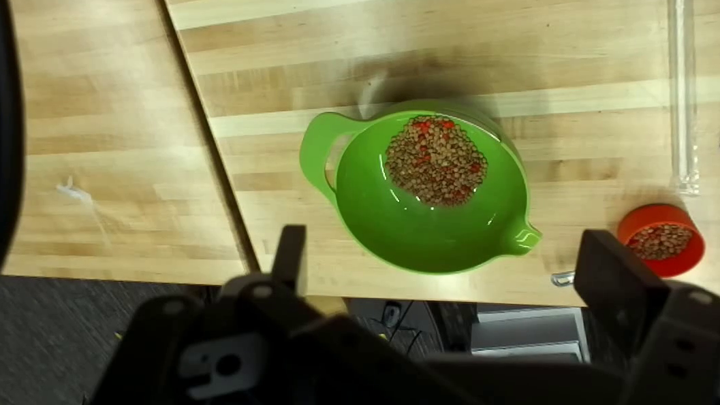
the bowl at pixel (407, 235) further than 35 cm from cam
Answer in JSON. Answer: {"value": true}
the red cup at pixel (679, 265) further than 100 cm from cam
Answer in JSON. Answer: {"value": false}
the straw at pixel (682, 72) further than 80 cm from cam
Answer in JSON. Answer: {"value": false}
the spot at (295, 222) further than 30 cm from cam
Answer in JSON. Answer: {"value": true}
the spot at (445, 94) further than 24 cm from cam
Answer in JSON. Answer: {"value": true}
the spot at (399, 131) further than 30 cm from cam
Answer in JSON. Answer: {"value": true}
